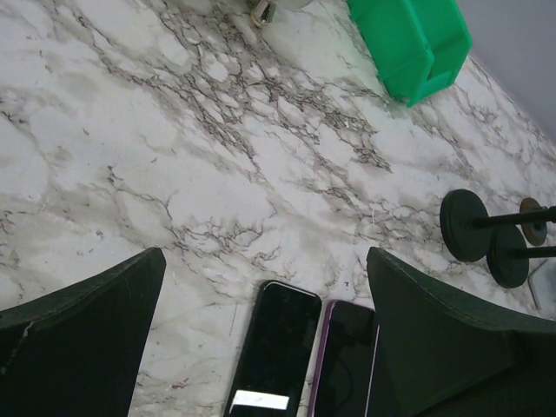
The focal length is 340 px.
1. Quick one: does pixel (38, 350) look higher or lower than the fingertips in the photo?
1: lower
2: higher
1
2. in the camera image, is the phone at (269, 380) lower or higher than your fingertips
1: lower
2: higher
1
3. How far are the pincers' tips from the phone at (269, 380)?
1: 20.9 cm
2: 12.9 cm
1
